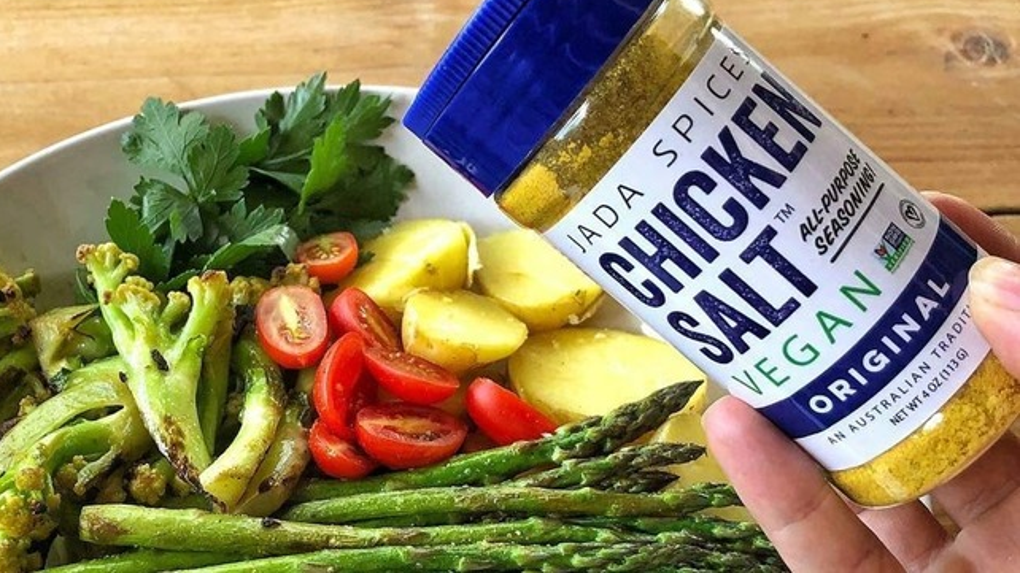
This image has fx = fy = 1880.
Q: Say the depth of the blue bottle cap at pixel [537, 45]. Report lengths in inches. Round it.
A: Depth: 15 in.
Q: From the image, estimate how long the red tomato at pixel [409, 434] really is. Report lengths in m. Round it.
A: About 0.03 m, I think.
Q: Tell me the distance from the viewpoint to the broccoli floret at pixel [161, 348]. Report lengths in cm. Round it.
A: Looks like 49 cm.
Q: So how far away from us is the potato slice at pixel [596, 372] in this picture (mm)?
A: The camera is 506 mm from the potato slice at pixel [596, 372].
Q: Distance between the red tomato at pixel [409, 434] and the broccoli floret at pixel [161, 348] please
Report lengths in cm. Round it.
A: Roughly 7 cm in a straight line.
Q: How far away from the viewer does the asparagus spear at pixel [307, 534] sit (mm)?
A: About 465 mm from the camera.
